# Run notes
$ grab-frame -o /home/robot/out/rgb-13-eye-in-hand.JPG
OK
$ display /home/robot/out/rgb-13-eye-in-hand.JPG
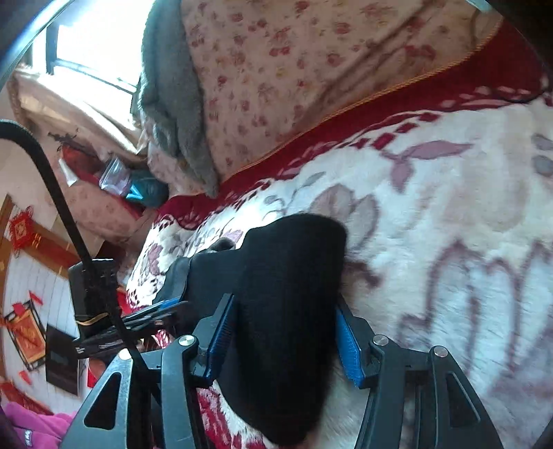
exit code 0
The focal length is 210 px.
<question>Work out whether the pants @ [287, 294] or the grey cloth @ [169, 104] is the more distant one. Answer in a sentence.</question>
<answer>The farther one is the grey cloth.</answer>
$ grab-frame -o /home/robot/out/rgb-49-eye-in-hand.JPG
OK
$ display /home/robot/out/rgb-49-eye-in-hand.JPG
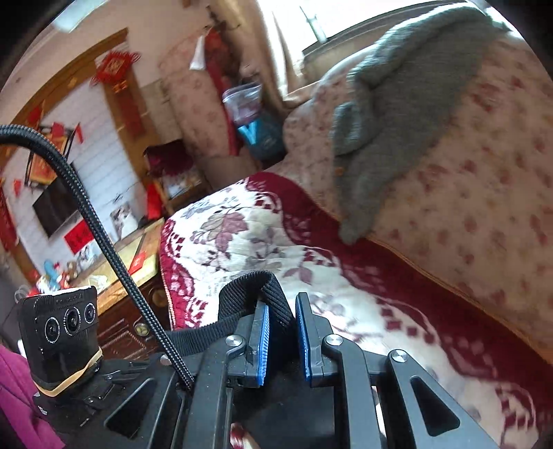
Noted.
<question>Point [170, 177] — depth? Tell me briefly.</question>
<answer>Approximately 131.8 cm.</answer>
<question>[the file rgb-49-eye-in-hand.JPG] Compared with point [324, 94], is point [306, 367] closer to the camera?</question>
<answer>yep</answer>
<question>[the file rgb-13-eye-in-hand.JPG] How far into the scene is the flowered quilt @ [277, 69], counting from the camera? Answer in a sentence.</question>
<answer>Its depth is about 28.9 cm.</answer>
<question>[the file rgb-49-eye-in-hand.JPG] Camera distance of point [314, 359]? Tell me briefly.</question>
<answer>Depth: 7.0 cm.</answer>
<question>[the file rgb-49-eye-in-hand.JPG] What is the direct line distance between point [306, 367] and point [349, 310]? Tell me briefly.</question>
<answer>29.3 cm</answer>
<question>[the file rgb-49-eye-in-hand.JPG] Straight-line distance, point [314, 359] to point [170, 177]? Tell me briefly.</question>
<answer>roughly 155.7 cm</answer>
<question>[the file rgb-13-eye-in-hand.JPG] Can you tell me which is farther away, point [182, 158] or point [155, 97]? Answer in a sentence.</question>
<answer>It's point [182, 158].</answer>
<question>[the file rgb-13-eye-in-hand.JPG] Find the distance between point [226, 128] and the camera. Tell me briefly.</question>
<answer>Somewhere near 45.2 cm.</answer>
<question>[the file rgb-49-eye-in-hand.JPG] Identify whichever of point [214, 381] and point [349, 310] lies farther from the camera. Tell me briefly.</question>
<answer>point [349, 310]</answer>
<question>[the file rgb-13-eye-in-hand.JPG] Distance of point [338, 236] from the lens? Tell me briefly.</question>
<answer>Looks like 12.5 cm.</answer>
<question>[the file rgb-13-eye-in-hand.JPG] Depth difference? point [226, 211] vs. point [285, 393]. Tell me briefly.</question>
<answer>35.7 cm behind.</answer>
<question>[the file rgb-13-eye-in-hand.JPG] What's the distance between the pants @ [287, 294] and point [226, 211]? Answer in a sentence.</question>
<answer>My estimate is 37.1 cm.</answer>
